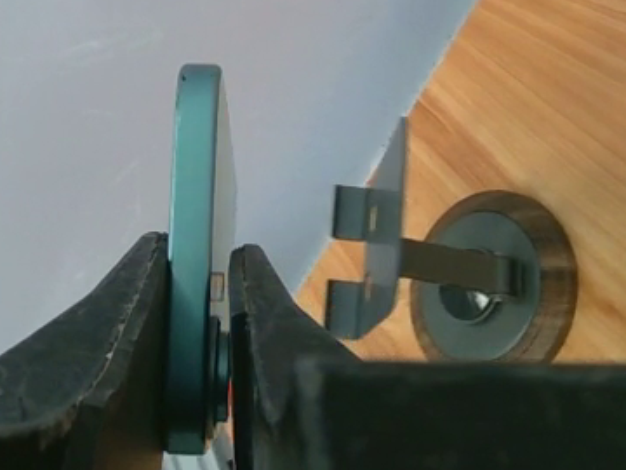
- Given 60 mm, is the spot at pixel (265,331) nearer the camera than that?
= nope
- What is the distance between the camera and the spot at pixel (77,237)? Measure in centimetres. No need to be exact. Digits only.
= 47
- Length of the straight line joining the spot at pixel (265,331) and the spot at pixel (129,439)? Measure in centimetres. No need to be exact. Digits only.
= 2
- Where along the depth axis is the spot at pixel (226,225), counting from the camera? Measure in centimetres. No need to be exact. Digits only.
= 14
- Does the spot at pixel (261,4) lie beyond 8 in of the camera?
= yep
